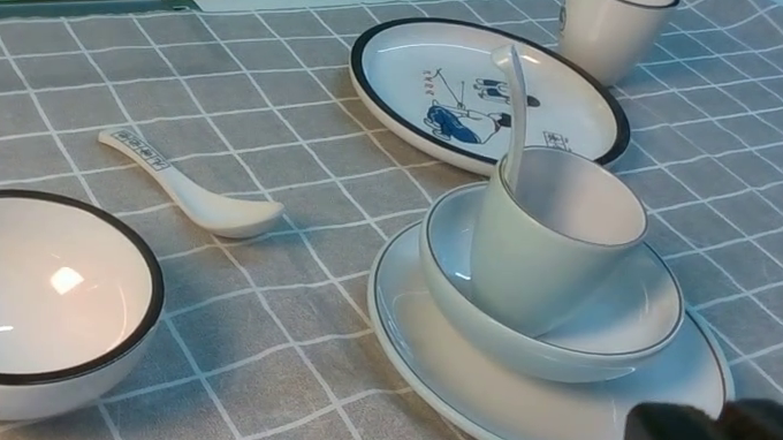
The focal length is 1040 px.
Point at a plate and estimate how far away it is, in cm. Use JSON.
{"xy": [430, 80], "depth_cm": 72.1}
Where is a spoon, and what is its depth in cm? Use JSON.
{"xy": [235, 218], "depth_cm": 53.2}
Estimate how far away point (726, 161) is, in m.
0.736
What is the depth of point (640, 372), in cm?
51.8
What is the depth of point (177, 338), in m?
0.479
